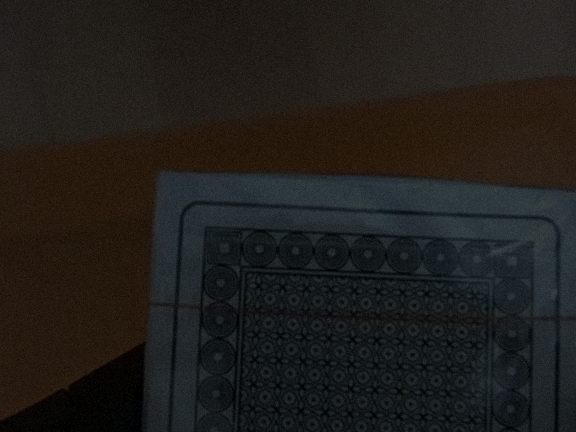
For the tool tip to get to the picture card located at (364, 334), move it 0.0 inches right, 0.8 inches up and 1.2 inches back.
